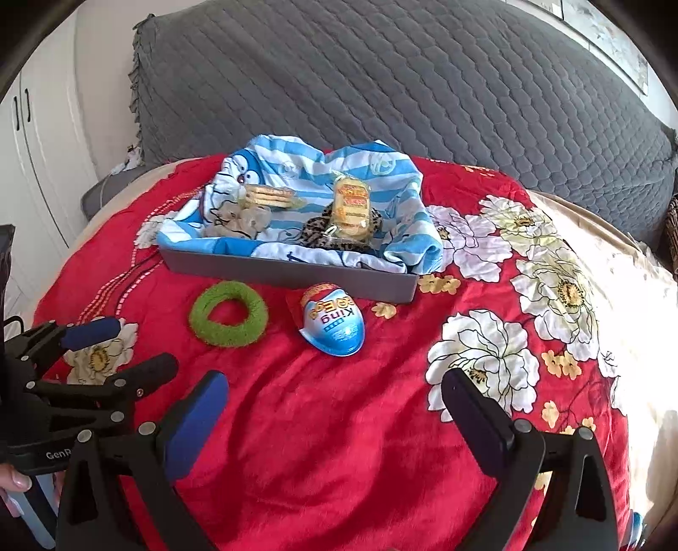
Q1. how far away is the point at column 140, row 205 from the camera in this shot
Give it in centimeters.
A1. About 38.4 cm.

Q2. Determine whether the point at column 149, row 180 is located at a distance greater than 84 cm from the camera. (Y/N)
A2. N.

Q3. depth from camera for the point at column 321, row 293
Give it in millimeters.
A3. About 203 mm.

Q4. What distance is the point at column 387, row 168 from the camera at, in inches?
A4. About 13.1 in.

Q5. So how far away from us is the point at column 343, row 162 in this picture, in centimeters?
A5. About 34.9 cm.

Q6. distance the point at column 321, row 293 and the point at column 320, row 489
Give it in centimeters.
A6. About 14.5 cm.

